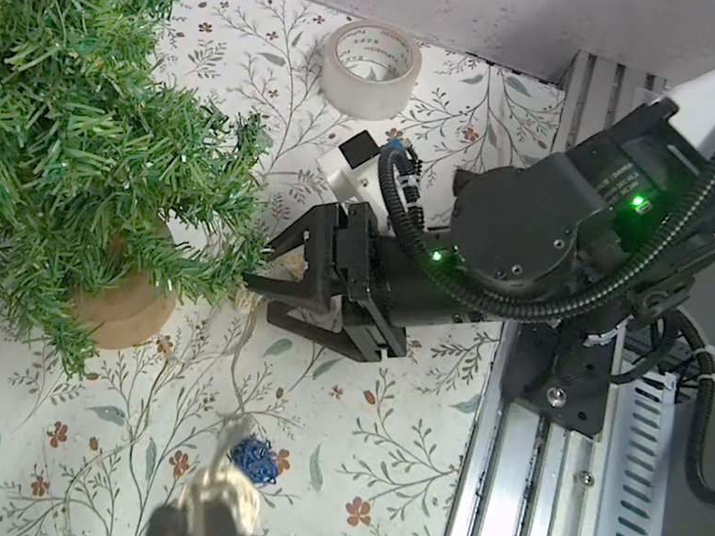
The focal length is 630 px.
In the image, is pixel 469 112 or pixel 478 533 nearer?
pixel 478 533

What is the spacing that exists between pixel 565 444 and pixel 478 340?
9.1cm

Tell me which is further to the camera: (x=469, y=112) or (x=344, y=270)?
(x=469, y=112)

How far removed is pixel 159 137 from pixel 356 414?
284 millimetres

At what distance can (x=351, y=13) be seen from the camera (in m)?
0.82

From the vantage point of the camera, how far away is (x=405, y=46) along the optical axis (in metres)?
0.68

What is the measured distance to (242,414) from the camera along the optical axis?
1.625ft

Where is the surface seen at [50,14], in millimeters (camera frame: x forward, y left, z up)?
(264, 146, 113)

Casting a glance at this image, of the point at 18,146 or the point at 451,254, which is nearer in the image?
the point at 18,146

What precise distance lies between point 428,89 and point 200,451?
432mm

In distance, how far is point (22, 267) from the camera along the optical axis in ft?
1.09

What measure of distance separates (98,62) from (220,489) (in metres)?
0.23

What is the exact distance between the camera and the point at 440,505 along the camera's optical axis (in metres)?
0.50

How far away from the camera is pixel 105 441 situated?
18.20 inches

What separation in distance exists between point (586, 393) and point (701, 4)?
408 mm

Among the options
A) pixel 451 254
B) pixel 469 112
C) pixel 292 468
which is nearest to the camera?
pixel 451 254

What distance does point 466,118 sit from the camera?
0.69 m

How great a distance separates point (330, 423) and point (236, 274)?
15.3cm

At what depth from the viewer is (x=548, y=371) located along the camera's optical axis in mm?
549

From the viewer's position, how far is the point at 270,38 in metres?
0.69

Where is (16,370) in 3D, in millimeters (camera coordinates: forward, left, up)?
(469, 276, -80)

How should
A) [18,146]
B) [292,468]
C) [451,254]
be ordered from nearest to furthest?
[18,146]
[451,254]
[292,468]

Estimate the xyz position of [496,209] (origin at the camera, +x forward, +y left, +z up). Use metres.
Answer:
(0.366, -0.070, 0.032)
